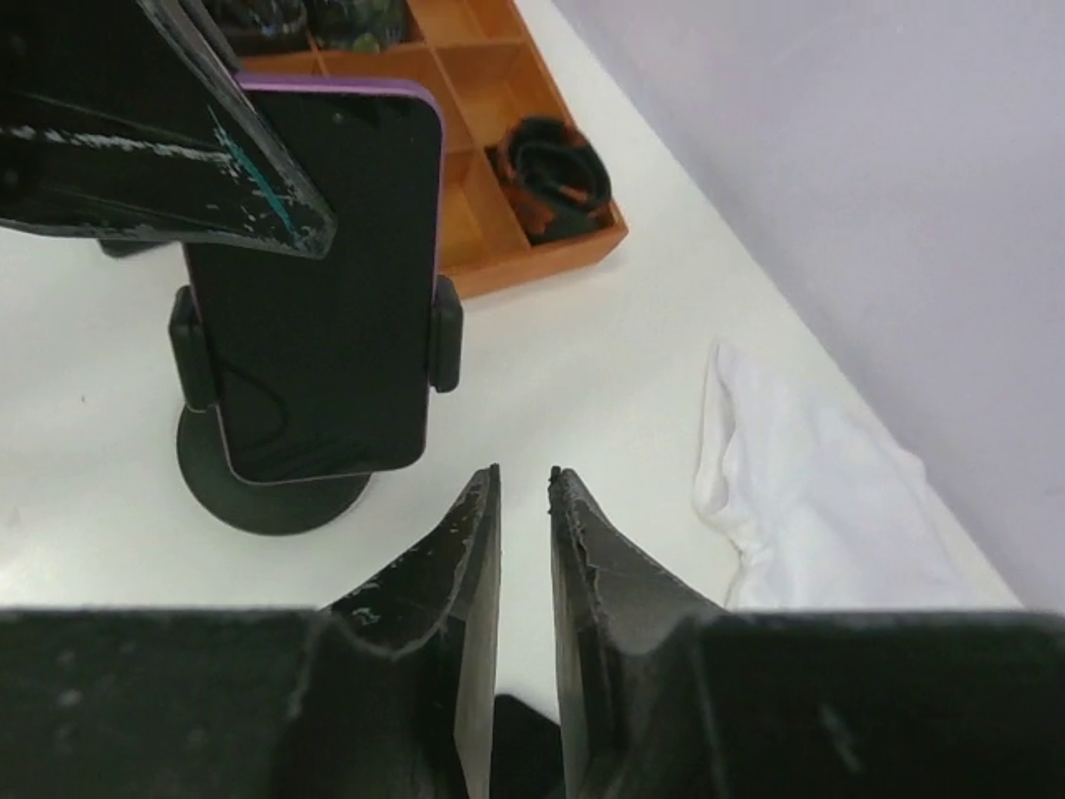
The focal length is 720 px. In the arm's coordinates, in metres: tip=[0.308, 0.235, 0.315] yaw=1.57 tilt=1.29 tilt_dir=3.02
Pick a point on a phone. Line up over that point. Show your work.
Phone: at (315, 323)
Going straight down, the gripper lands at: (316, 609)
Error right in the image ≈ -0.039 m
Error up in the image ≈ 0.066 m
Image right, in the arm's axes = (cos(yaw), sin(yaw)) = (cos(1.57), sin(1.57)) = (0.001, 1.000)
Image up, in the arm's axes = (-sin(yaw), cos(yaw)) = (-1.000, 0.001)
Move = error right × image right + error up × image up = -0.039 × (0.001, 1.000) + 0.066 × (-1.000, 0.001) = (-0.066, -0.039) m
New position = tip + move = (0.308, 0.235) + (-0.066, -0.039) = (0.242, 0.196) m
Length of the move = √((-0.066)² + (-0.039)²) = 0.077 m
Lined up already (within 0.02 m)? 0.077 ≥ 0.02, so no
